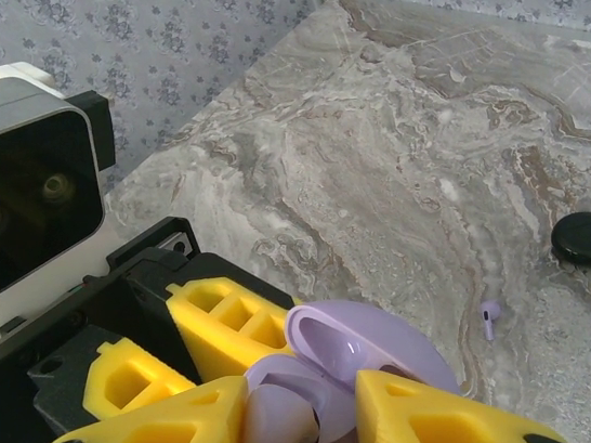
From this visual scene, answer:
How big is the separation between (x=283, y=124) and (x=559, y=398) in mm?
454

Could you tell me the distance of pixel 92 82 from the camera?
63.1 cm

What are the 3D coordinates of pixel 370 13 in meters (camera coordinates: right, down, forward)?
(0.121, -0.333, 0.681)

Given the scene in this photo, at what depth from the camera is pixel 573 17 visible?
0.484 metres

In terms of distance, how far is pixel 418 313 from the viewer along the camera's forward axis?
377 millimetres

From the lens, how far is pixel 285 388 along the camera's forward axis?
8.7 centimetres

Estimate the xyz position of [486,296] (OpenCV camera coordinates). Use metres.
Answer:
(0.166, 0.065, 0.364)

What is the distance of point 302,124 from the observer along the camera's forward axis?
587 millimetres

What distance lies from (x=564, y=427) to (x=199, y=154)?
53.7 centimetres

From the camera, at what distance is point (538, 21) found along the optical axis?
0.522 meters

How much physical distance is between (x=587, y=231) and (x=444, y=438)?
1.144 feet

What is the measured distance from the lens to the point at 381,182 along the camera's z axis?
0.478 metres

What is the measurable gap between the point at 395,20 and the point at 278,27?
9.06 inches

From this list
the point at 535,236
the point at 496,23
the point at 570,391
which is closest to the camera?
the point at 570,391

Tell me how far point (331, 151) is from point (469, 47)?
0.228 metres

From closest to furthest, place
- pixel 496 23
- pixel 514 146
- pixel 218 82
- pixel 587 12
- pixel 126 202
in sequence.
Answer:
1. pixel 514 146
2. pixel 587 12
3. pixel 496 23
4. pixel 126 202
5. pixel 218 82

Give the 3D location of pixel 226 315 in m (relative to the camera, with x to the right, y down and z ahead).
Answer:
(-0.020, 0.027, 0.120)

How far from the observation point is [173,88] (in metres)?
0.714

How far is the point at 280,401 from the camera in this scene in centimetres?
8.3

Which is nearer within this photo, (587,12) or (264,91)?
(587,12)

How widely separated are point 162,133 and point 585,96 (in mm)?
612

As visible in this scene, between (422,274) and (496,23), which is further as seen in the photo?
(496,23)
